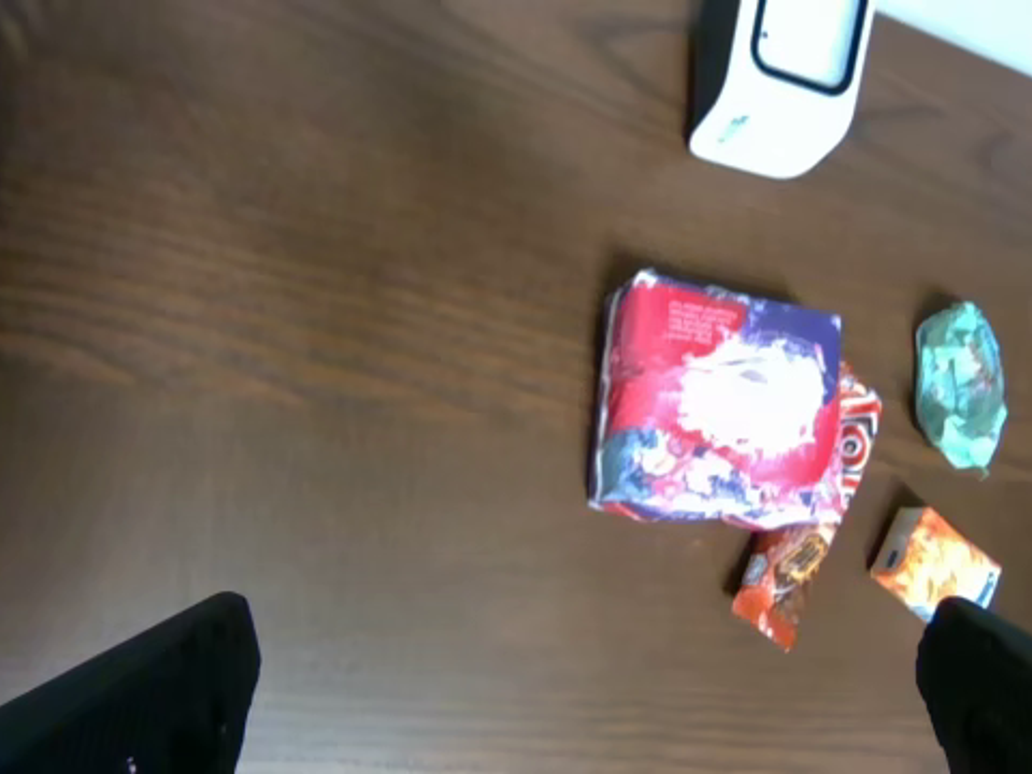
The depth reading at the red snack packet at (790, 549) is 39.0 cm.
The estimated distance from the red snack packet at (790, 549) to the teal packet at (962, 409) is 15.6 cm.
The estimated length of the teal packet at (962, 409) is 10.7 cm.
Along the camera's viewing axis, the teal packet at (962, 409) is 44.3 cm out.
